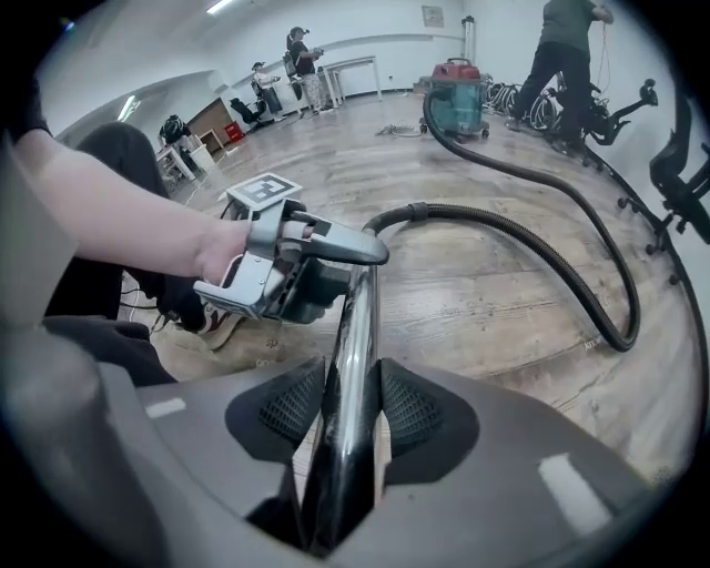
| lens-to-point at <413, 269> distance | 36.3 centimetres |
| nearest pick (the point at <295, 288>, the point at <302, 128>) | The point at <295, 288> |
| camera range to the point at <284, 345> | 33.1 centimetres |
| the point at <382, 279> depth | 36.7 centimetres |
| the point at <476, 306> camera range | 29.1 centimetres |
| the point at <462, 332> range from camera | 27.4 centimetres |
| range the point at <462, 332> to the point at <284, 345> | 35.8 centimetres |
